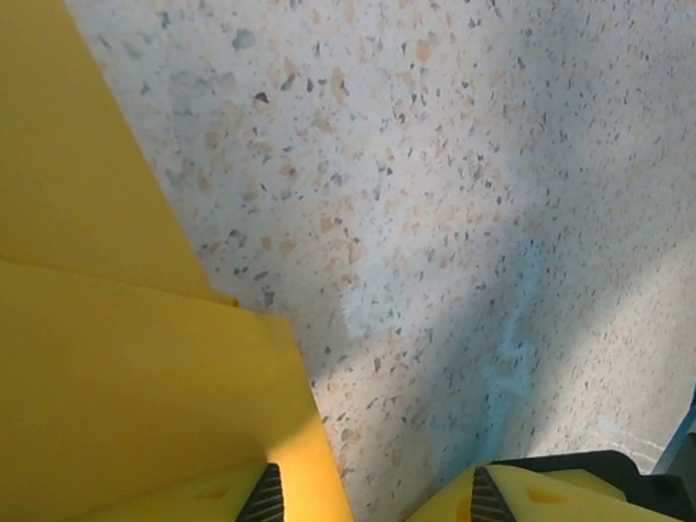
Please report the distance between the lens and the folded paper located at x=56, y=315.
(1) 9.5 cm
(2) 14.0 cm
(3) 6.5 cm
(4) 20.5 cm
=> (3) 6.5 cm
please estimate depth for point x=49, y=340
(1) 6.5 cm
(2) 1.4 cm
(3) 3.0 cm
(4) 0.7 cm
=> (1) 6.5 cm
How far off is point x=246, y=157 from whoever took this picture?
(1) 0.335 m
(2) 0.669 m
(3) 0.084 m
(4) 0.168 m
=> (3) 0.084 m
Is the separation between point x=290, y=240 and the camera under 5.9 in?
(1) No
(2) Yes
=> (2) Yes
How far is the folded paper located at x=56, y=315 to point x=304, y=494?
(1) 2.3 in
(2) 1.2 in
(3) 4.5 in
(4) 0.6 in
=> (1) 2.3 in
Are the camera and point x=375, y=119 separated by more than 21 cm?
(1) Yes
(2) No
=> (2) No
